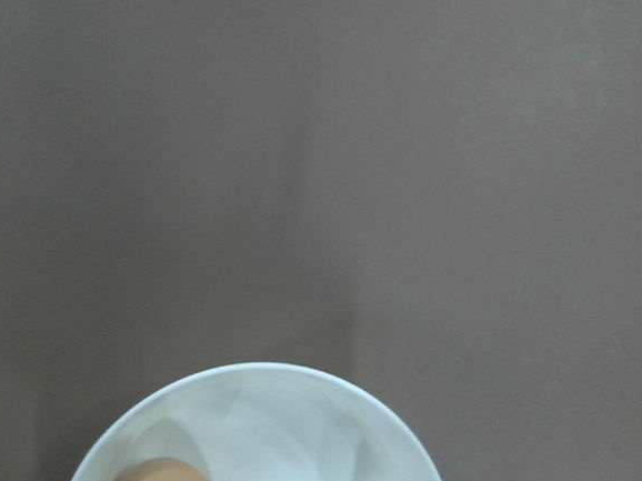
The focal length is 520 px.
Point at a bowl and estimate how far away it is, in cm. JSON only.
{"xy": [300, 450], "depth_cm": 19.9}
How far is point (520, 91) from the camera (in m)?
0.210
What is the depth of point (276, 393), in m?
0.196
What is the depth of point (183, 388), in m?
0.156
